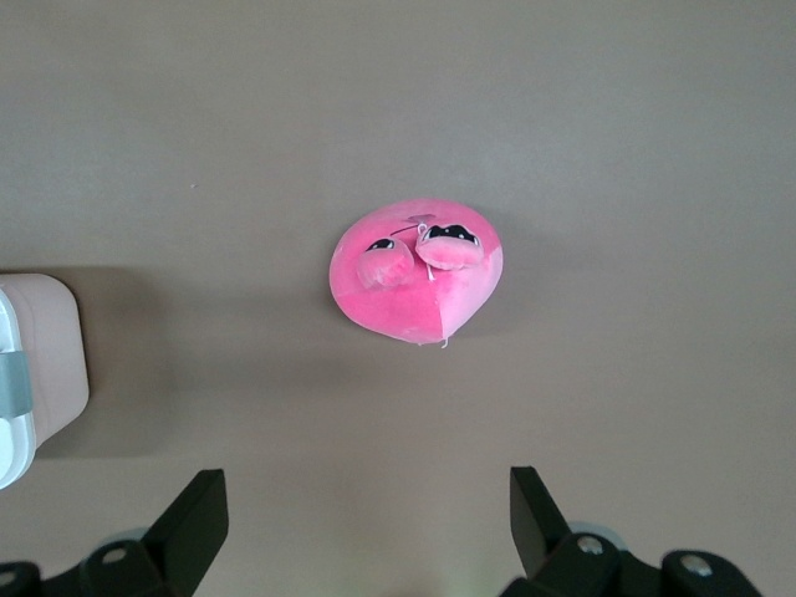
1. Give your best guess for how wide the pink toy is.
approximately 16.5 cm
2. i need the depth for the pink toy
approximately 43.9 cm
